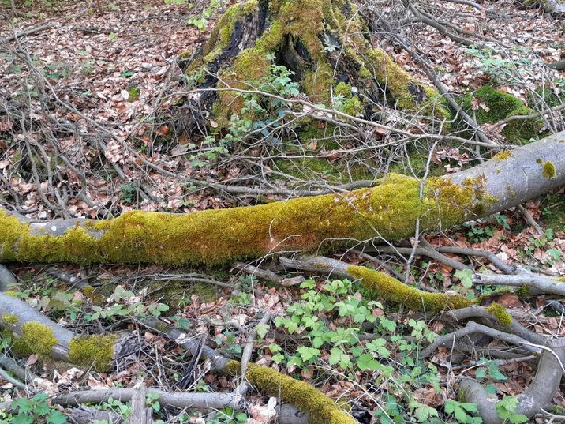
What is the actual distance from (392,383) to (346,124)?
2.76 metres

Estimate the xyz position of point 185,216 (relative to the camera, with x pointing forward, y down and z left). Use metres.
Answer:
(4.43, 0.05, 0.92)

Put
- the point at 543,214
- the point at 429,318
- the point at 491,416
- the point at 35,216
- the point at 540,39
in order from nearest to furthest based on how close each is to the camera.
the point at 491,416 < the point at 429,318 < the point at 543,214 < the point at 35,216 < the point at 540,39

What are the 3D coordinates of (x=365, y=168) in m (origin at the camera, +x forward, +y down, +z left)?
(5.07, -0.48, -0.93)

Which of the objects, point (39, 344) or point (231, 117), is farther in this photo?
point (231, 117)

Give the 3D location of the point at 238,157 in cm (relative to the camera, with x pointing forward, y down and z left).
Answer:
(518, -61, 48)

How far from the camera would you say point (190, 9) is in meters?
8.94

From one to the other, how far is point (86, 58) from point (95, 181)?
9.57 feet

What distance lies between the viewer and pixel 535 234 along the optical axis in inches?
168

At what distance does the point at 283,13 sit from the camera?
5.65 meters

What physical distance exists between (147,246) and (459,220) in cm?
291

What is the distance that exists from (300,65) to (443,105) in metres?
1.78

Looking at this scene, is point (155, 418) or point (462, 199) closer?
point (155, 418)

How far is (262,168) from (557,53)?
14.9 ft

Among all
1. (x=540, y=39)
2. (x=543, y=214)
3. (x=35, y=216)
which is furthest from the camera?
(x=540, y=39)

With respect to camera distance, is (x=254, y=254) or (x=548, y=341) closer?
(x=548, y=341)

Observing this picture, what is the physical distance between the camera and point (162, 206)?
5.11 meters

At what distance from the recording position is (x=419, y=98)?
17.9 ft

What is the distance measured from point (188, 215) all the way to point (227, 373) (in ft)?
5.18

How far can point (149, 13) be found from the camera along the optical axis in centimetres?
940

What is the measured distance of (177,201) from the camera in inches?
200

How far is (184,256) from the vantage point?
4369mm

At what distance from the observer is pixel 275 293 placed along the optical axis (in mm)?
4131
